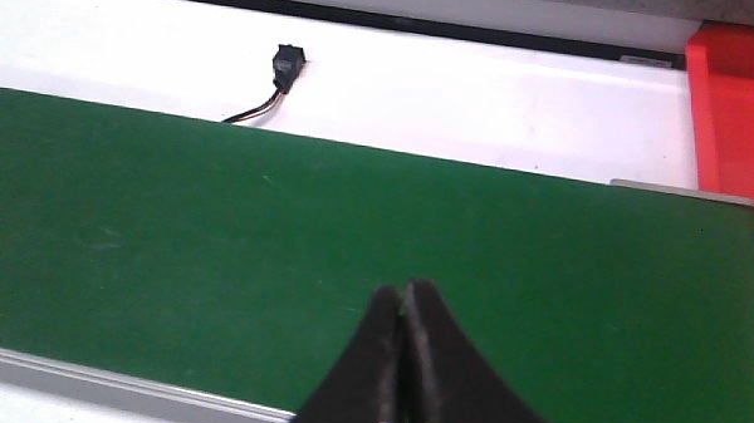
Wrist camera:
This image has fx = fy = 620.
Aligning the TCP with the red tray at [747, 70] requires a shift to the right.
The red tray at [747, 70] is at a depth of four hundred sixty-eight millimetres.
